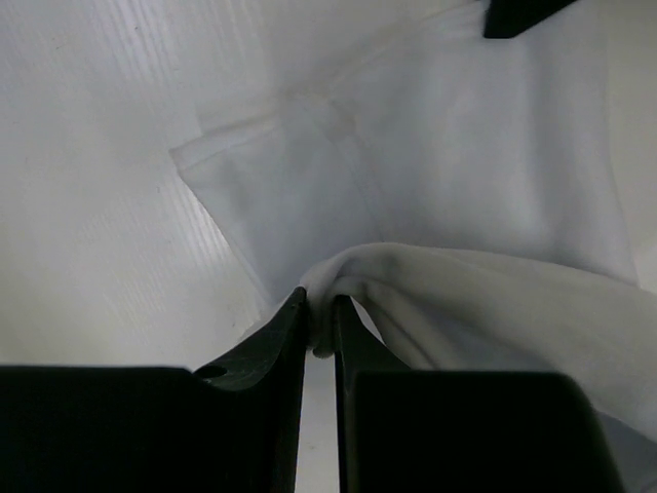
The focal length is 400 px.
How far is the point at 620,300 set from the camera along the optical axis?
219mm

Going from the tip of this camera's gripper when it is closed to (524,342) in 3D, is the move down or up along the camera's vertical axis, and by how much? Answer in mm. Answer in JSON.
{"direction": "down", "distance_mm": 34}

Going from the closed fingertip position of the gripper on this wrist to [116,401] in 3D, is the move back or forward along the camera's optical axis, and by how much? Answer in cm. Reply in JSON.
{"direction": "back", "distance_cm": 11.7}

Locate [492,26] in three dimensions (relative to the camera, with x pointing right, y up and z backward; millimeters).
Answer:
(64, 89, -164)

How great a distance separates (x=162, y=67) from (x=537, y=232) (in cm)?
19.9

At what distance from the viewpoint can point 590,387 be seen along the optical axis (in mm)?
220

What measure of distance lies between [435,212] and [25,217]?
0.719 ft

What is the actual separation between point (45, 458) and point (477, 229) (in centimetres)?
20.7

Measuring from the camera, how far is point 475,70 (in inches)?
6.87

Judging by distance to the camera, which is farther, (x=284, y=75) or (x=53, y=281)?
(x=53, y=281)

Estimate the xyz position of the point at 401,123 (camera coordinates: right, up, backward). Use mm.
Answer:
(30, 56, -187)

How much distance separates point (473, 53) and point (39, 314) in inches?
11.31

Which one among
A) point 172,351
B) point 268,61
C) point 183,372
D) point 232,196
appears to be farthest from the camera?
point 172,351

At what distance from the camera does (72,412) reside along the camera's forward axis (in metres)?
0.031

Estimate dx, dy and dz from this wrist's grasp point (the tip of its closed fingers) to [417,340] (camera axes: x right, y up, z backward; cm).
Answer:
(4.6, -2.9, -5.3)

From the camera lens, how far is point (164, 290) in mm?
239

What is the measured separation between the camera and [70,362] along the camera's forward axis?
0.891 ft

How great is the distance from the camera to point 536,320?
0.213 m

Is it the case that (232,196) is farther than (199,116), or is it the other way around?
(232,196)

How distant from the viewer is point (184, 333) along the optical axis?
0.256 metres

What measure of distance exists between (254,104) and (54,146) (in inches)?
4.01

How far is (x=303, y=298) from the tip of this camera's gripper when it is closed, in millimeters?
19

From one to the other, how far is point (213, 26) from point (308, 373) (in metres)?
0.147

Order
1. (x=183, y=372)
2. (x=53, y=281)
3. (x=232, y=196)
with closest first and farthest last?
(x=183, y=372)
(x=232, y=196)
(x=53, y=281)

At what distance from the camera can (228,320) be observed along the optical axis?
0.822 ft

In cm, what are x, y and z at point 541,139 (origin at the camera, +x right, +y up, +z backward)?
(9.6, 4.9, -18.9)

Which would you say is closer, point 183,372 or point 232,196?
point 183,372
